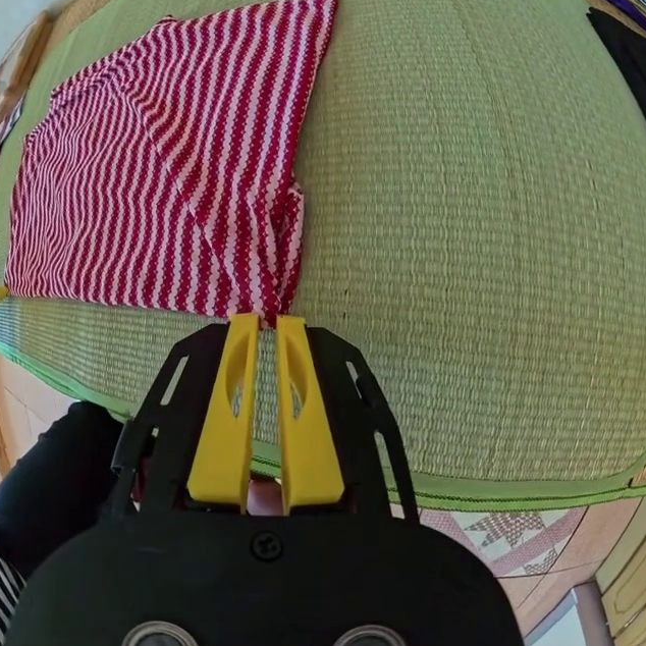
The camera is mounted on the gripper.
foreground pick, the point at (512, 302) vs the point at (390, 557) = The point at (390, 557).
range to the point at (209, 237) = 16.6 cm.
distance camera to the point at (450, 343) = 15.3 cm.
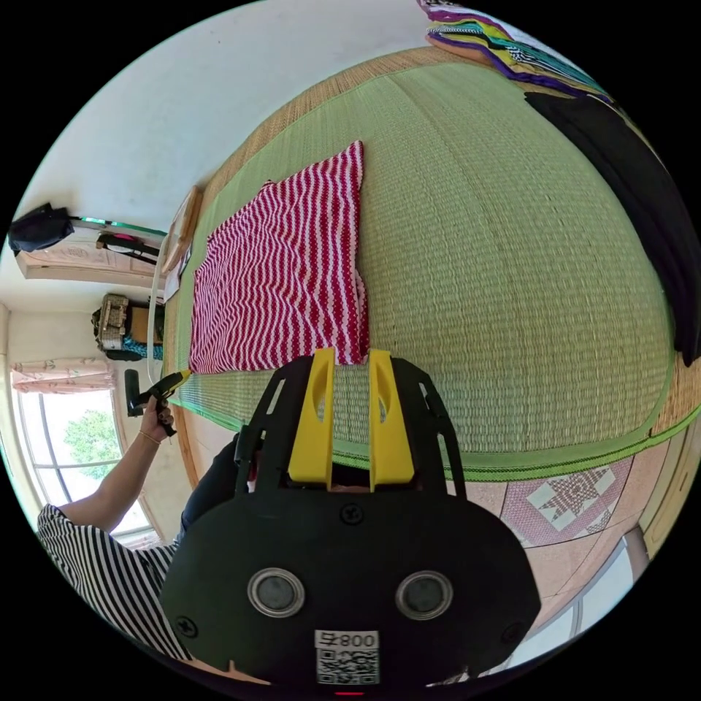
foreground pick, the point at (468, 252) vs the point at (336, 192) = The point at (468, 252).
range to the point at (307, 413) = 7.9 cm.
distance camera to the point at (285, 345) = 22.5 cm.
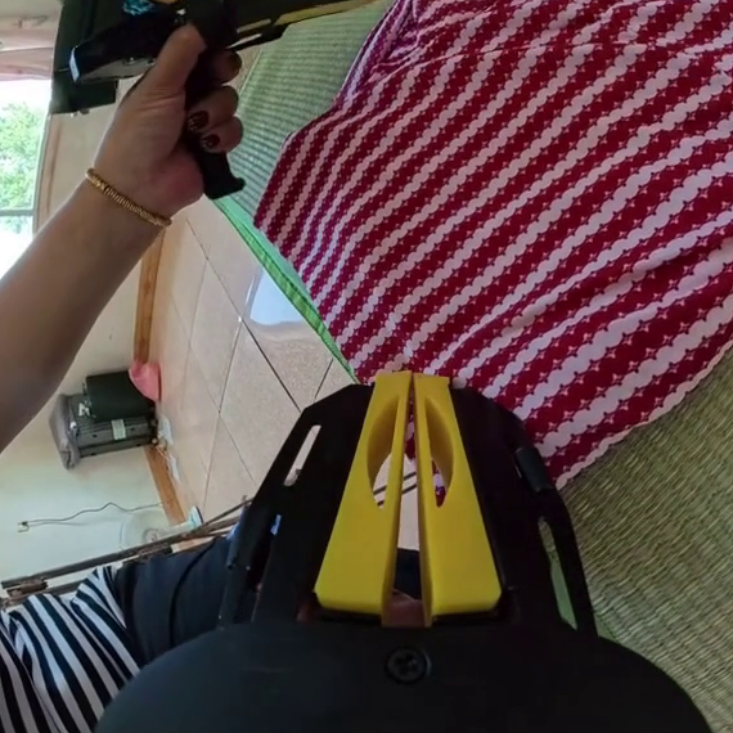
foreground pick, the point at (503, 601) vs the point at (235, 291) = The point at (503, 601).
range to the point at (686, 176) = 8.7 cm.
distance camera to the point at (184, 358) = 209.4 cm.
